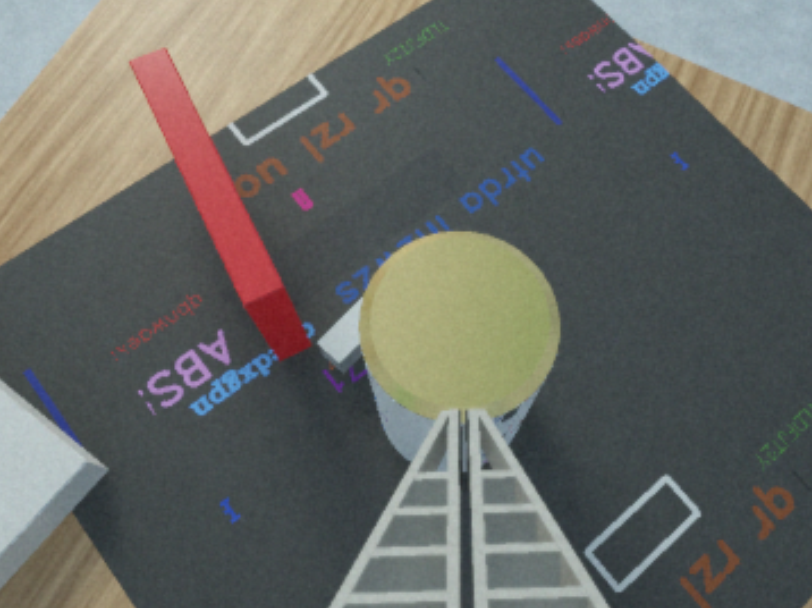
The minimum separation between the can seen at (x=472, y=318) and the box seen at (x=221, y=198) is 38 mm.
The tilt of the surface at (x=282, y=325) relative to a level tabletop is 90°.
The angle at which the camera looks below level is 70°.
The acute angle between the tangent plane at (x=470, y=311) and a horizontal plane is 0°.
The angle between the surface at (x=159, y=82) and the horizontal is 0°.
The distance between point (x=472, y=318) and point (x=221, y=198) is 125 mm.
